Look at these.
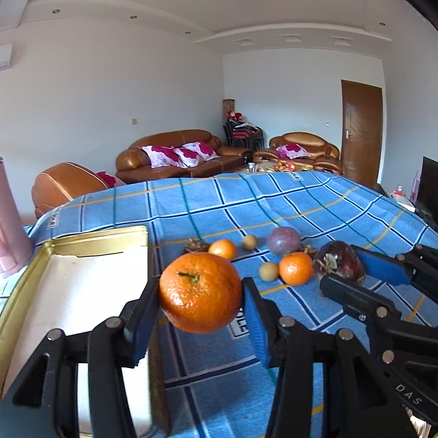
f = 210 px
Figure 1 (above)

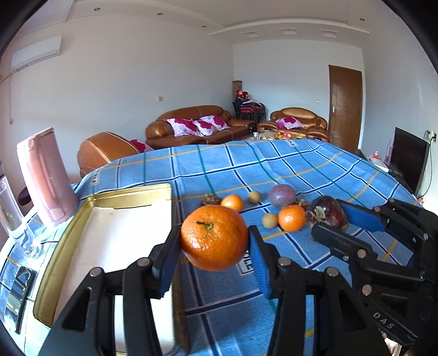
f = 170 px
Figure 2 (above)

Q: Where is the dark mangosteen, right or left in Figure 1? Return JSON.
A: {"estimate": "right"}
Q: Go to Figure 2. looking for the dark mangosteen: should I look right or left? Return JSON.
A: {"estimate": "right"}
